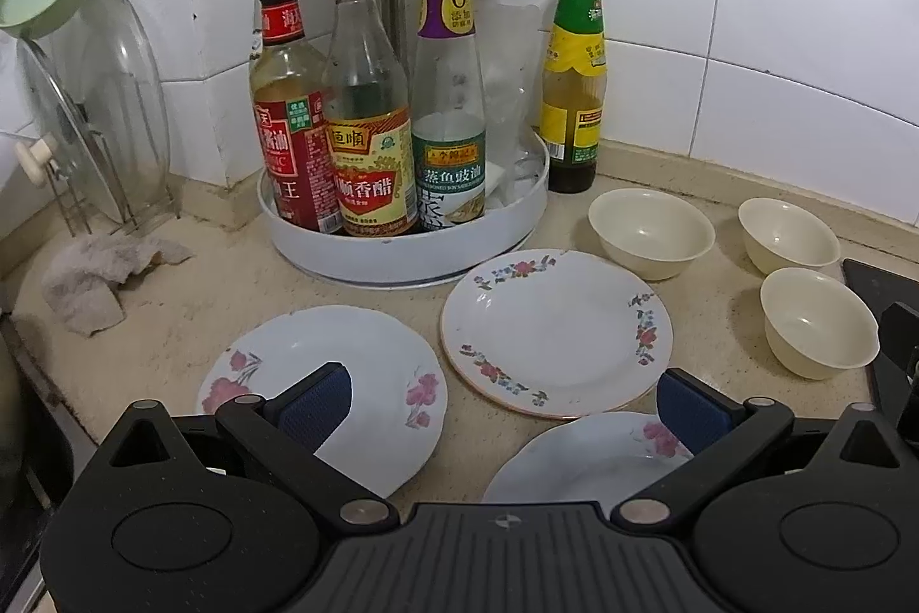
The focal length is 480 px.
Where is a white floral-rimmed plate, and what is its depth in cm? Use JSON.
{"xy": [552, 332], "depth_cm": 35.5}
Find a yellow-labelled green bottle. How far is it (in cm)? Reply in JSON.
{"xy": [577, 60], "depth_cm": 43.6}
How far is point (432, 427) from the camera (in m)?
0.27
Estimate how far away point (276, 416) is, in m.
0.10
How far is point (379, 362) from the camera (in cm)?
32.1
